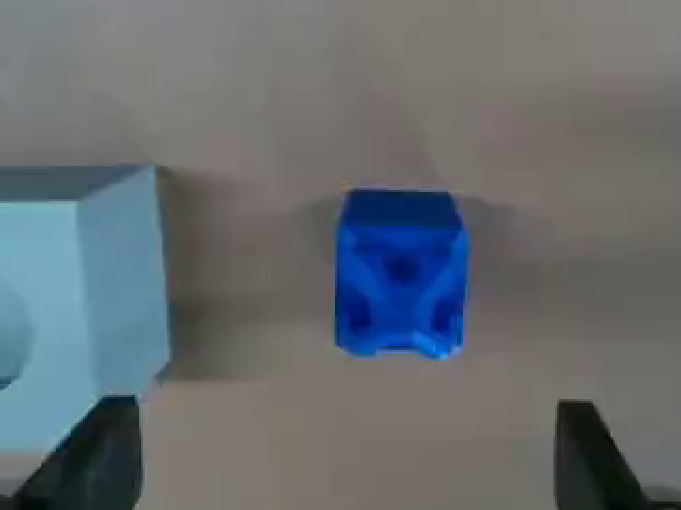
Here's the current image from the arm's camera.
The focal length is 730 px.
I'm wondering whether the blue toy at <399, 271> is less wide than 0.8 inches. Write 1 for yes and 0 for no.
0
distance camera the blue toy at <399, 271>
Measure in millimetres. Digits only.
245
